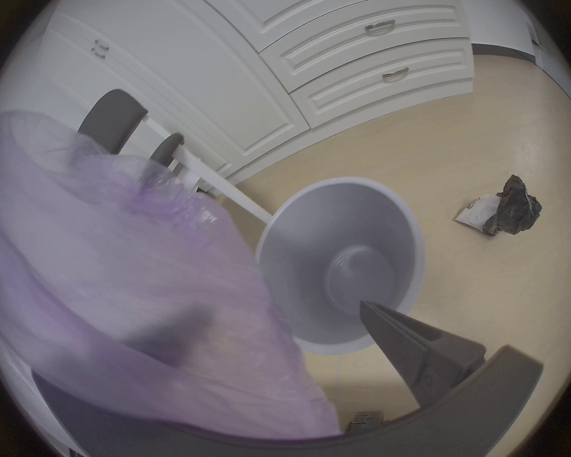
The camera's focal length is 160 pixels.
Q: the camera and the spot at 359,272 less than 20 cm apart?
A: No
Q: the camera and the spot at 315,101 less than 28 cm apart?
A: No
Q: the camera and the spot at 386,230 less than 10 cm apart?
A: No
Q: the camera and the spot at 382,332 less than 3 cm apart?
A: No
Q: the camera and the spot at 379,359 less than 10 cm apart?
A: No
